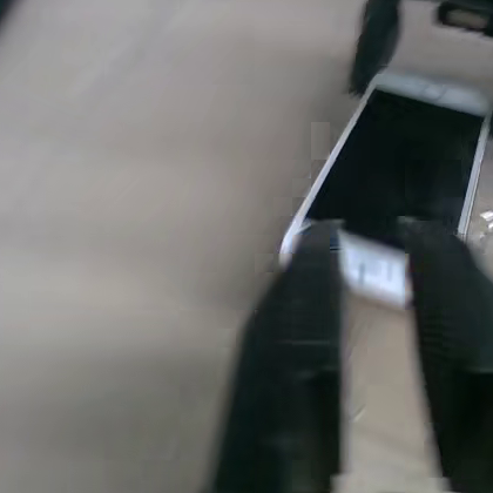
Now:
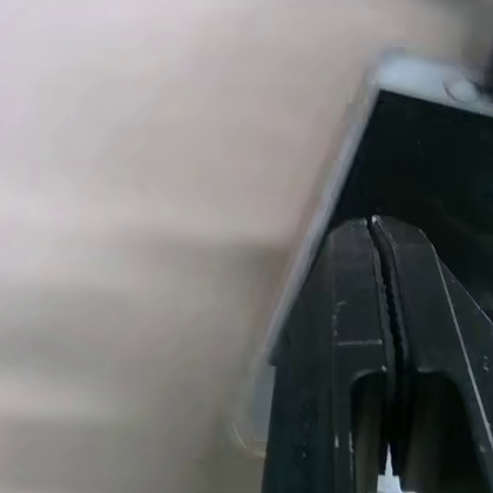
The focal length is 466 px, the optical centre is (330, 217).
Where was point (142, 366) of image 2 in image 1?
[276, 242]
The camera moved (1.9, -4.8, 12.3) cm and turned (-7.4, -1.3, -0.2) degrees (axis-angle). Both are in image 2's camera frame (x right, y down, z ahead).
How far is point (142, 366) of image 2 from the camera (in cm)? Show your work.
Match in image 1: (276, 242)
Lens distortion: small
Corrected for the turn = (276, 242) rotated by (7.4, 1.3, 0.2) degrees = (287, 182)
Disparity in y = 182 - 366 = -184 px
Pixels from centre = 182 - 217 = -35 px
Depth = (focal length × move down - pixels from centre × move ahead) / disparity = (466 × (-4.8) - (-35) × 12.3) / (-184) = (-2236.8 - (-430.5)) / (-184) = -1806.3 / (-184) = 9.8 cm
